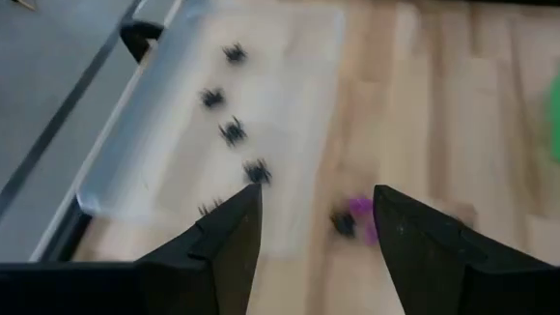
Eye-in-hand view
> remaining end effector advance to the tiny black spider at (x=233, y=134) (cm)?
Something like 22.0 centimetres.
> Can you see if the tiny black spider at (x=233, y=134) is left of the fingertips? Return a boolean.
True
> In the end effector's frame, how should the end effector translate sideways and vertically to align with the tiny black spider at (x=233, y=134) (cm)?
The gripper should go 7.2 centimetres left and 5.0 centimetres down.
